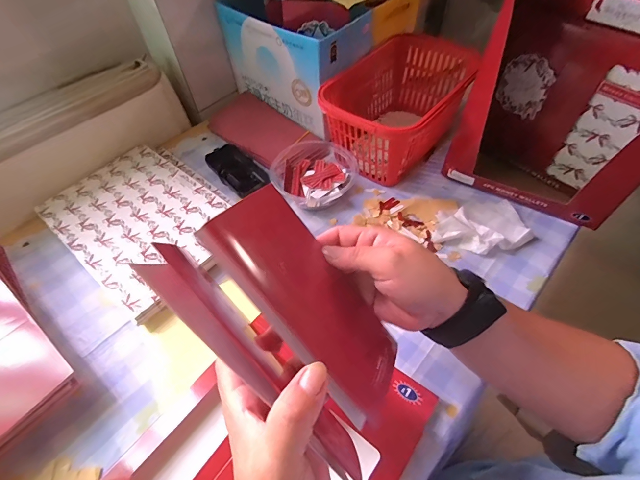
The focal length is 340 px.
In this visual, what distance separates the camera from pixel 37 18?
0.604 m

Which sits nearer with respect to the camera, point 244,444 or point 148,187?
point 244,444

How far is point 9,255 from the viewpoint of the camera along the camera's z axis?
455mm

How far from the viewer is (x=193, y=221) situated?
1.468 ft

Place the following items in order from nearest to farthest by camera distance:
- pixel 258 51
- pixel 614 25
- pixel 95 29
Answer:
1. pixel 614 25
2. pixel 258 51
3. pixel 95 29

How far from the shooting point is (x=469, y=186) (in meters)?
0.483

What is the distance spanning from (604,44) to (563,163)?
13.3cm

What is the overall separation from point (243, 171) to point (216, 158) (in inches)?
1.93

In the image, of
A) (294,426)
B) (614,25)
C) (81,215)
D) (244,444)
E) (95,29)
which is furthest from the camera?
(95,29)

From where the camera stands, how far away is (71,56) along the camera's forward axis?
65.5 cm

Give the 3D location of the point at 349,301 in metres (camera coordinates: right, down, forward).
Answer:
(0.024, 0.051, 0.280)

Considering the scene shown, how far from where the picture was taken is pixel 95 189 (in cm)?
49.2

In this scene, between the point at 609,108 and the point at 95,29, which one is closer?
the point at 609,108

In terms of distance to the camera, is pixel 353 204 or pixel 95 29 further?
pixel 95 29

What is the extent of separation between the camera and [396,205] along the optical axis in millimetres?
465

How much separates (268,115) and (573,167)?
44.2 centimetres

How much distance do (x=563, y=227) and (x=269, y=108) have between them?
469mm

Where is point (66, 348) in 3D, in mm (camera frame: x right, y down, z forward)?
(-277, 118, 374)

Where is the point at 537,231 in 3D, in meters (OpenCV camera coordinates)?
(0.273, -0.010, 0.431)

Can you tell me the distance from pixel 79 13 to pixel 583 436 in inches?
36.53

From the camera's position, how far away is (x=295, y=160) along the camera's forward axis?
19.34 inches

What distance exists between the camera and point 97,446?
31.7 cm

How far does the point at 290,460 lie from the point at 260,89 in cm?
55.8
